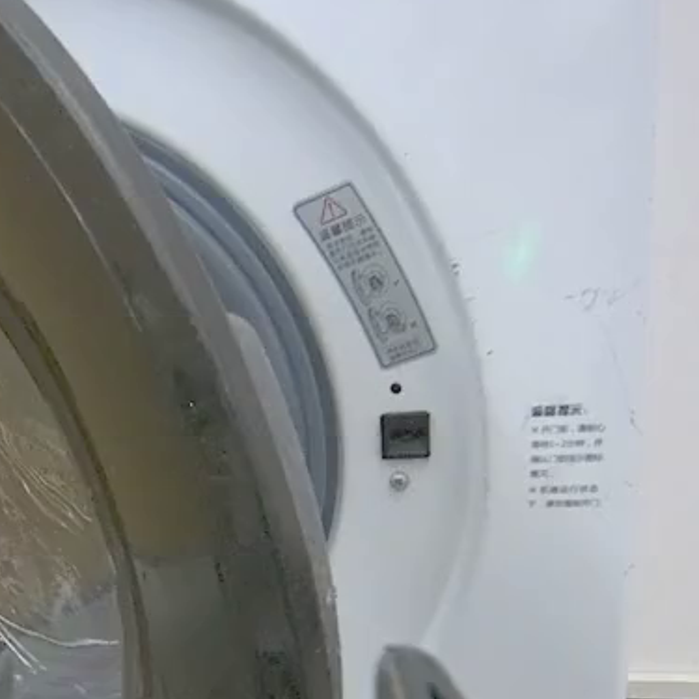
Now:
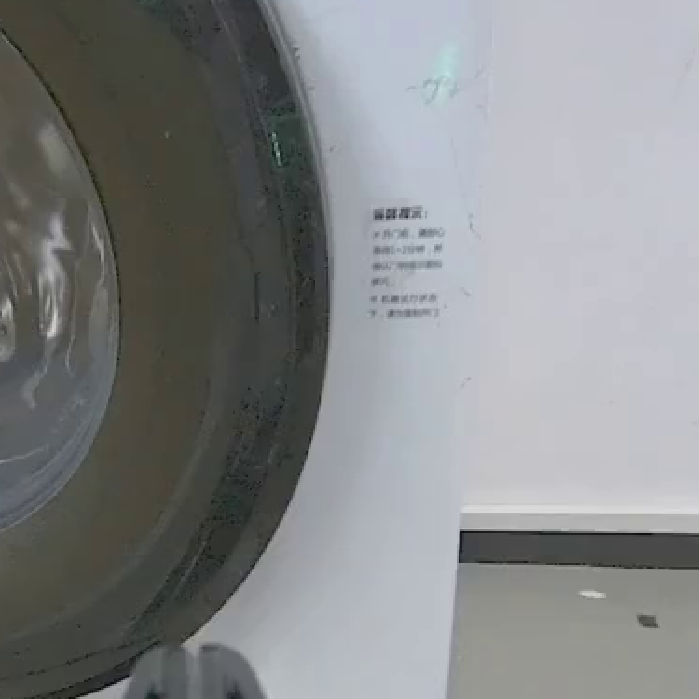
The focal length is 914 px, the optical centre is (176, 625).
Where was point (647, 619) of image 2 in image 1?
out of view
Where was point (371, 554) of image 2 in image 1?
out of view
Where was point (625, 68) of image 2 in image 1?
out of view
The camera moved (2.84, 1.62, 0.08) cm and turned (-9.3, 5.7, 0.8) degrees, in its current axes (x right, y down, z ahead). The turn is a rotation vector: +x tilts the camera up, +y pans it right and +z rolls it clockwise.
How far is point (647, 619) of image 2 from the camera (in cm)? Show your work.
Same point in image 1: out of view, so can't triangulate
Depth ≈ 90.7 cm
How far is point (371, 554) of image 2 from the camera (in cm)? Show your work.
Same point in image 1: out of view, so can't triangulate
Depth ≈ 46.2 cm
